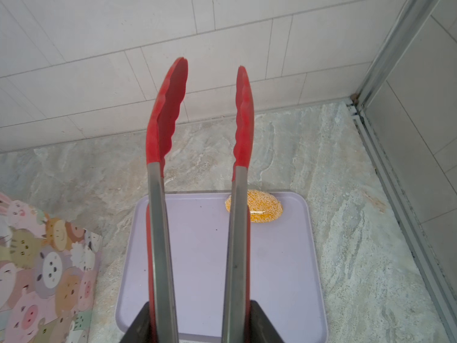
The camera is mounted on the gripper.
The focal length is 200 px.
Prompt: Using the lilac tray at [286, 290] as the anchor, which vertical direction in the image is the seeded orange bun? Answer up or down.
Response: Up

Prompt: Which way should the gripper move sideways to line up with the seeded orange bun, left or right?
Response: Right

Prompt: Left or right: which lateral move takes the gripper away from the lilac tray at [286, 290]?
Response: Left

